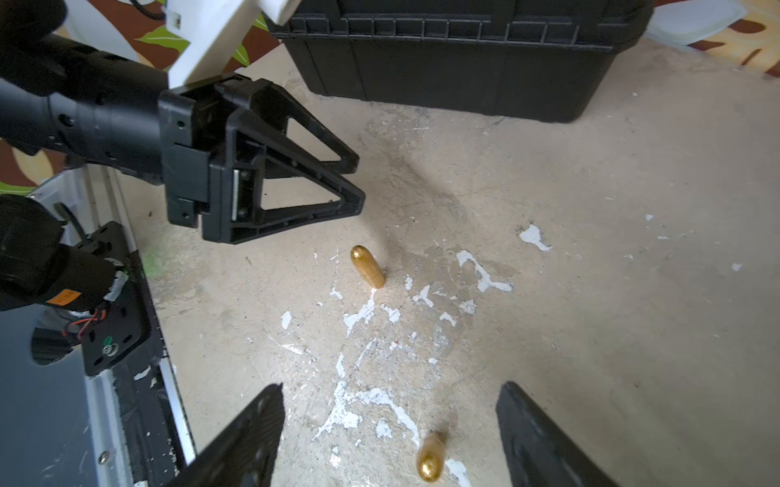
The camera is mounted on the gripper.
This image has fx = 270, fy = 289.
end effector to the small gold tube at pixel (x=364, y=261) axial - 0.14 metres
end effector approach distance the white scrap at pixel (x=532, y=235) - 0.20 metres
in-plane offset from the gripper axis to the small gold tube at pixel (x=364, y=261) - left 0.02 metres, down 0.03 metres
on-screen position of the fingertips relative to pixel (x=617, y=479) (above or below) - above
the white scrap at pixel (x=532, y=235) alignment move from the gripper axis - right 0.15 metres, down 0.03 metres
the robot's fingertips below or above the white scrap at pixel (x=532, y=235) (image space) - below
